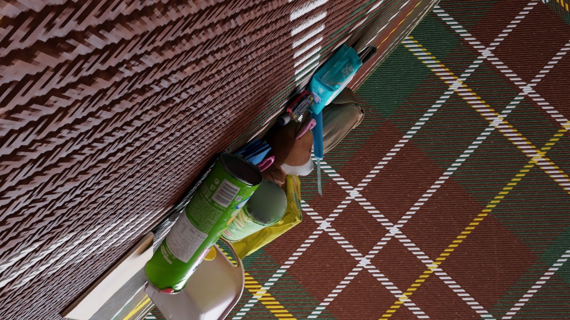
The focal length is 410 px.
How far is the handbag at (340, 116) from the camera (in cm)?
93.4
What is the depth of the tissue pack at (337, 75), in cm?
75.1
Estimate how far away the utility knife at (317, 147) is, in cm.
82.1
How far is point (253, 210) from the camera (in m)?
0.662
